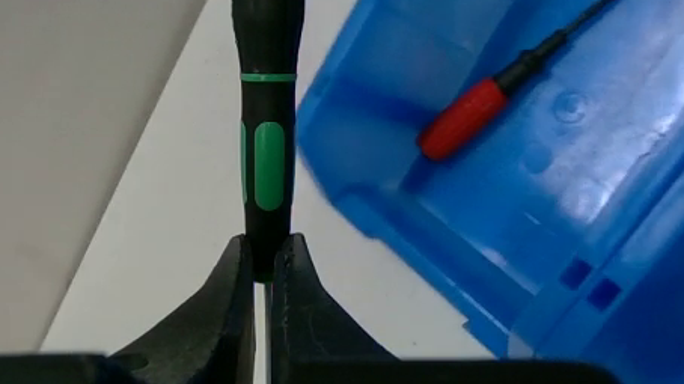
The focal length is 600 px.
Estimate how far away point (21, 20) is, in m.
0.439
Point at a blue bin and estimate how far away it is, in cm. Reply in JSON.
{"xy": [598, 231], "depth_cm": 20.0}
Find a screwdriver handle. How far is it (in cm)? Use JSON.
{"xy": [481, 103], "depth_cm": 32.6}
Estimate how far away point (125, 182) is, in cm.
57.0
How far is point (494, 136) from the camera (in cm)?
33.9
